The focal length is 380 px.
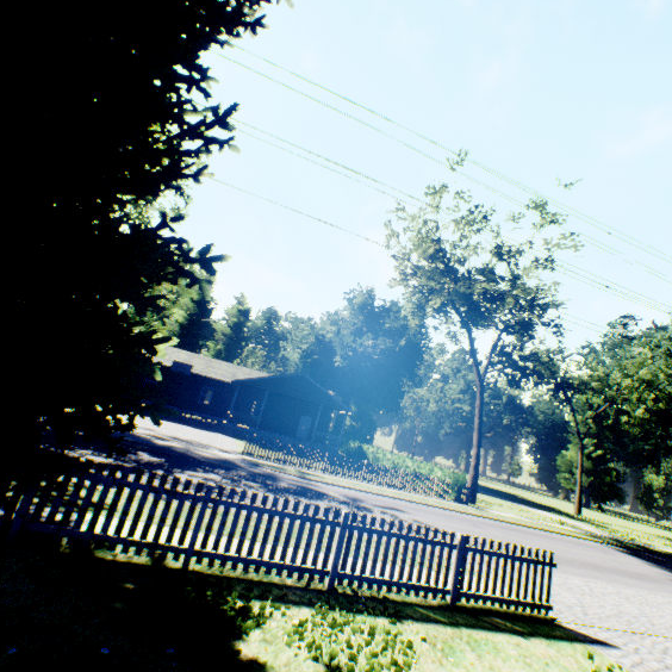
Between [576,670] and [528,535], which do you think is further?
[528,535]

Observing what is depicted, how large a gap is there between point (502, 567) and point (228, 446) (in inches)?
795

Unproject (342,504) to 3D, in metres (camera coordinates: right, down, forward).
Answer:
(0.27, 6.49, 15.01)

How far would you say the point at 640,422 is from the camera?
145 feet

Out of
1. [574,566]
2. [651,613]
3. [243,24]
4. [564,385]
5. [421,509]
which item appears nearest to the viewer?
[243,24]

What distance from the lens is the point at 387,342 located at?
48558 millimetres

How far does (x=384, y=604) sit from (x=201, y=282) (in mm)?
6292

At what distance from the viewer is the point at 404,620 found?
6453 mm

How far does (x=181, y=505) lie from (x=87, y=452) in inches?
345

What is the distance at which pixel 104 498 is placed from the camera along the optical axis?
6.30 m

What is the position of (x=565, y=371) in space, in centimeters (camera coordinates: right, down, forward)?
(3206, 487, 5240)

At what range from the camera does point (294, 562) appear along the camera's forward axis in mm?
6916

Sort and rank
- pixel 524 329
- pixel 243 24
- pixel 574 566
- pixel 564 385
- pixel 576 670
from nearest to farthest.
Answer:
pixel 576 670 → pixel 243 24 → pixel 574 566 → pixel 524 329 → pixel 564 385

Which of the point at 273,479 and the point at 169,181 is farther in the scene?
the point at 273,479

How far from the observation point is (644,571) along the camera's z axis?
16853mm

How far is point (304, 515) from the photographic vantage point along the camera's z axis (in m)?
7.04

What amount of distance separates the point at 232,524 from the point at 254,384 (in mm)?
27420

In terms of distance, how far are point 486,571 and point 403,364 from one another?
4268cm

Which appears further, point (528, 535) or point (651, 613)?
point (528, 535)

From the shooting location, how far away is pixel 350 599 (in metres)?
6.58

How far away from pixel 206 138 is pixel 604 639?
12421 mm

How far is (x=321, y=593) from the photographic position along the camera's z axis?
668 centimetres

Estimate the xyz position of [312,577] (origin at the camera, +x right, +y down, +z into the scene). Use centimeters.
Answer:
(-40, 426, 696)
